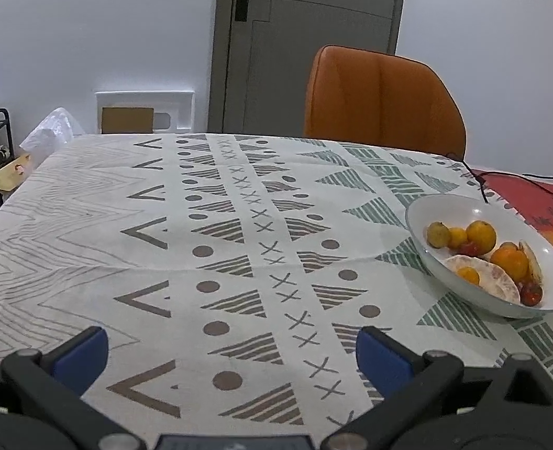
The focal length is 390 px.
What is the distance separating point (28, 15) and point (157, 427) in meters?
1.84

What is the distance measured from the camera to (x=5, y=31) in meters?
1.29

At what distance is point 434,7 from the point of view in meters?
1.39

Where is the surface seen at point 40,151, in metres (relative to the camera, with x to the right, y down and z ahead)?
(-1.000, -0.324, 1.425)

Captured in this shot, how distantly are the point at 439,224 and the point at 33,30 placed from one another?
179.3 cm

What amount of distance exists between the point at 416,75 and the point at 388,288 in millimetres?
786

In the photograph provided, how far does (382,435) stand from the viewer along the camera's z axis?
0.206ft

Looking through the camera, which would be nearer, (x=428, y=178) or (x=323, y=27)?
(x=428, y=178)

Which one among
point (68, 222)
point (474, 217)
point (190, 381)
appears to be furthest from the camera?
point (474, 217)

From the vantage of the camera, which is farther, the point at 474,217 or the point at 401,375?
the point at 474,217

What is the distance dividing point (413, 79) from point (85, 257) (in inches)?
35.58

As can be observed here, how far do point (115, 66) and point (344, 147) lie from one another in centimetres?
134.4

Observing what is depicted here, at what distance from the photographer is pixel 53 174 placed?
16.87 inches

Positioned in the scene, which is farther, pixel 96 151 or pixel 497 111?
pixel 497 111

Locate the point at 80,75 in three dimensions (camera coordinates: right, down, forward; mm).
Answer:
(-868, -689, 1508)

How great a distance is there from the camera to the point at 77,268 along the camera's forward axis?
28.9 cm

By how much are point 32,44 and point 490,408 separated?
192.7 centimetres

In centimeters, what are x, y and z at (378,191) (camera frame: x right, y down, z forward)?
(13.5, -4.4, 50.0)

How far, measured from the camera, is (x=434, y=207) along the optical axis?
419 millimetres

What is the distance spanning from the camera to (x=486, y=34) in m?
1.12

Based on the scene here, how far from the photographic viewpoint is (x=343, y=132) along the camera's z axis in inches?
33.50

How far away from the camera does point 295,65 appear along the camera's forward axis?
1.71 meters

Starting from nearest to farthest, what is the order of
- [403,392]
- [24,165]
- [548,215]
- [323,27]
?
[403,392], [548,215], [24,165], [323,27]
